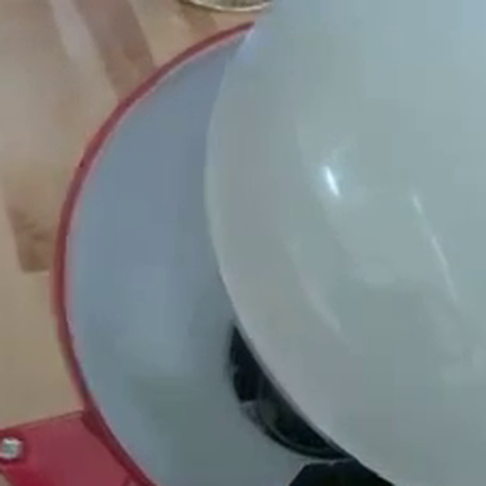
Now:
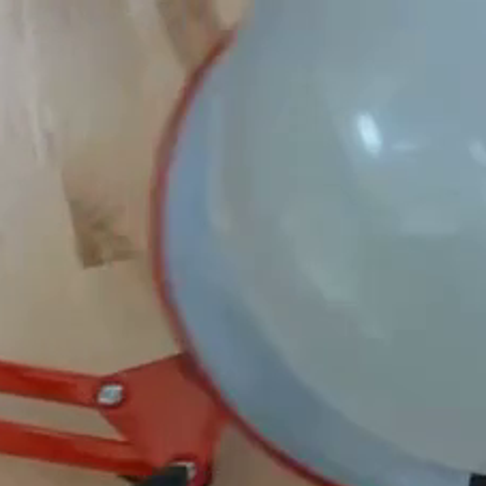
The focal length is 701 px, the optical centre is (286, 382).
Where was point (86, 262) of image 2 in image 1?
[28, 266]
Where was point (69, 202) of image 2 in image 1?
[9, 213]
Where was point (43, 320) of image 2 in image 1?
out of view
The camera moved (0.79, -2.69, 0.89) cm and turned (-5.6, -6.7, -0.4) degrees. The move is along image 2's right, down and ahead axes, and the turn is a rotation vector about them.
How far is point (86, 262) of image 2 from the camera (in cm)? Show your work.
In image 1: (28, 266)
Lens distortion: small
Without the rotation = (28, 266) rotated by (5.6, 6.7, 0.4) degrees = (114, 198)
Parallax in y = 198 − 262 = -64 px
Pixels from centre = 198 − 382 = -184 px
Depth = (focal length × move down − pixels from centre × move ahead) ÷ parallax = (701 × (-2.69) − (-184) × 0.89) ÷ (-64) = (-1885.69 − (-163.76)) ÷ (-64) = -1721.93 ÷ (-64) = 26.9 cm
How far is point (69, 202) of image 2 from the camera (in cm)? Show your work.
In image 1: (9, 213)
Lens distortion: small
Without the rotation = (9, 213) rotated by (5.6, 6.7, 0.4) degrees = (95, 145)
Parallax in y = 145 − 202 = -57 px
Pixels from centre = 145 − 382 = -237 px
Depth = (focal length × move down − pixels from centre × move ahead) ÷ parallax = (701 × (-2.69) − (-237) × 0.89) ÷ (-57) = (-1885.69 − (-210.93)) ÷ (-57) = -1674.76 ÷ (-57) = 29.4 cm
